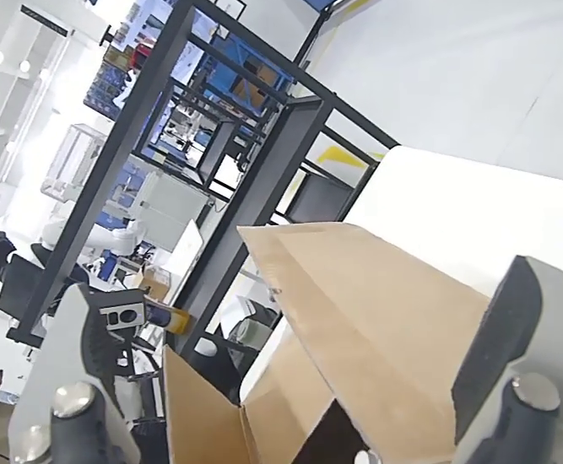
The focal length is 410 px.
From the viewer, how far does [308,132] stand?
87.6 centimetres

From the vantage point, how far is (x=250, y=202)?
40.23 inches

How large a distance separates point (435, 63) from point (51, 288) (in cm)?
196.7

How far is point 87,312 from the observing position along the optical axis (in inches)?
4.03

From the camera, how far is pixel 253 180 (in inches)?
43.79

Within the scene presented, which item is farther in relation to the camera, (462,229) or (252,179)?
(252,179)

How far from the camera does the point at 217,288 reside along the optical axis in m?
0.931

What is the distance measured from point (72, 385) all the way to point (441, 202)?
21.62 inches

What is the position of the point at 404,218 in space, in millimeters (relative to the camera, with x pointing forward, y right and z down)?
(622, 185, -12)

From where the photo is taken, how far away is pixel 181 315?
1.024 metres

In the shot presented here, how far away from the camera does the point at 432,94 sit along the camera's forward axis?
1.931m

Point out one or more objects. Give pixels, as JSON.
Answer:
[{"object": "box", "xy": [324, 295]}]

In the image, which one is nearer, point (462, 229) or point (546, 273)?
point (546, 273)

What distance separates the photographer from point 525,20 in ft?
5.158

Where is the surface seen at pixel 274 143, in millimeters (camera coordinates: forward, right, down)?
(1087, -28, -216)

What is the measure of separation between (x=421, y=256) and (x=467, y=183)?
116 mm

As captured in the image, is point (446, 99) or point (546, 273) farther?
point (446, 99)
